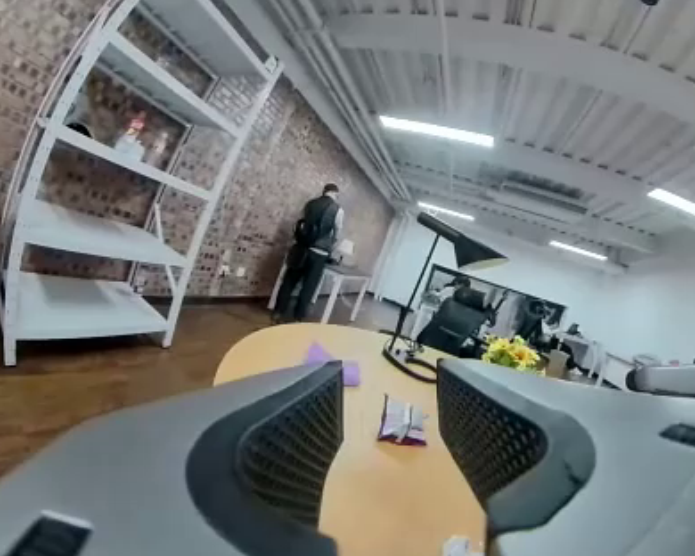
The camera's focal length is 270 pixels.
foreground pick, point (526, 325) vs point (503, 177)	Point (526, 325).
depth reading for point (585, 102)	1.5 m.
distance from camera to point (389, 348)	0.9 m.
